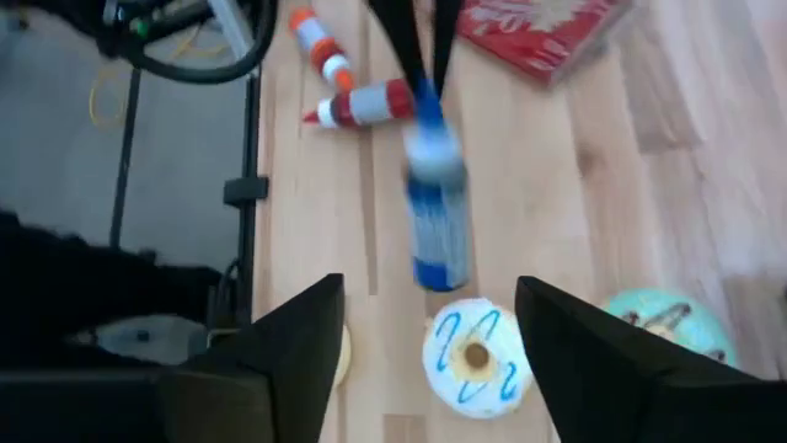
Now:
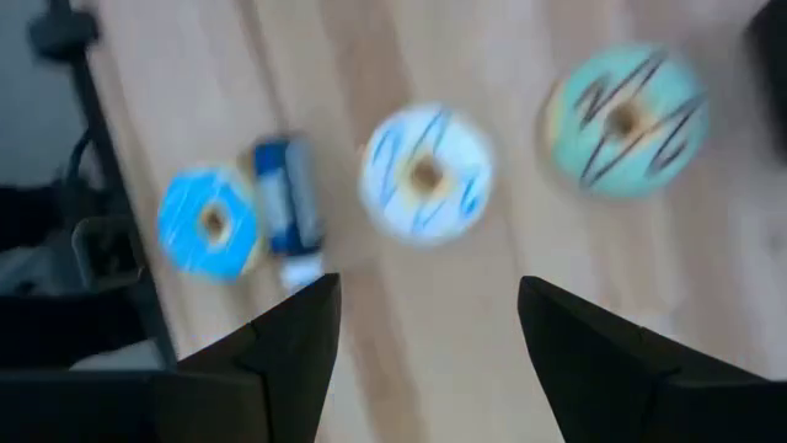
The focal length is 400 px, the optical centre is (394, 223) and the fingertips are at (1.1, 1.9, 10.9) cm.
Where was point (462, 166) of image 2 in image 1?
[505, 359]
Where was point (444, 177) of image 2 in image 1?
[489, 363]
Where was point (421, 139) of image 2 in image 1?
[476, 326]
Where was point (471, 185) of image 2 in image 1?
[511, 376]
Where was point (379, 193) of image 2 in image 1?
[437, 361]
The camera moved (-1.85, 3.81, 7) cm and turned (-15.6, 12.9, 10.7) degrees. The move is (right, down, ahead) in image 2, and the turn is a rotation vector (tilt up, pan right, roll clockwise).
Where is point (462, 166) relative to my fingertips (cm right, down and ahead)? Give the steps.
In image 1: (505, 359)
Lens distortion: small
With the camera's turn undone = (505, 359) rotated by (15.6, -12.9, -10.7) degrees = (421, 230)
Shift in y = 230 − 166 = 64 px
Pixels from centre = 230 − 223 = 7 px
Depth = (focal length × move down − pixels from centre × move ahead) ÷ shift = (400 × 3.81 − 7 × 7) ÷ 64 = (1524 − 49) ÷ 64 = 1475 ÷ 64 = 23.0 cm
Right of the camera = (x − centre x) × depth ÷ focal length = (462 − 394) × 23.0 ÷ 400 = 3.9 cm
Down from the camera = (y − centre y) × depth ÷ focal length = (166 − 223) × 23.0 ÷ 400 = -3.3 cm
Offset = (right, down, depth) − fingertips = (3.9, -3.3, 23.0) − (1.1, 1.9, 10.9) = (2.8, -5.2, 12.1) cm
Would the fingertips close on that exact spot? no
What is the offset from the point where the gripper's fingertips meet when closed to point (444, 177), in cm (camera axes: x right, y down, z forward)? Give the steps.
In image 1: (489, 363)
Lens distortion: small
With the camera's turn undone = (489, 363) rotated by (15.6, -12.9, -10.7) degrees = (407, 236)
Shift in y = 236 − 177 = 59 px
Pixels from centre = 236 − 223 = 13 px
Depth = (focal length × move down − pixels from centre × move ahead) ÷ shift = (400 × 3.81 − 13 × 7) ÷ 59 = (1524 − 91) ÷ 59 = 1433 ÷ 59 = 24.3 cm
Right of the camera = (x − centre x) × depth ÷ focal length = (444 − 394) × 24.3 ÷ 400 = 3.0 cm
Down from the camera = (y − centre y) × depth ÷ focal length = (177 − 223) × 24.3 ÷ 400 = -2.8 cm
Offset = (right, down, depth) − fingertips = (3.0, -2.8, 24.3) − (1.1, 1.9, 10.9) = (1.9, -4.7, 13.4) cm
Would the fingertips close on that exact spot? no
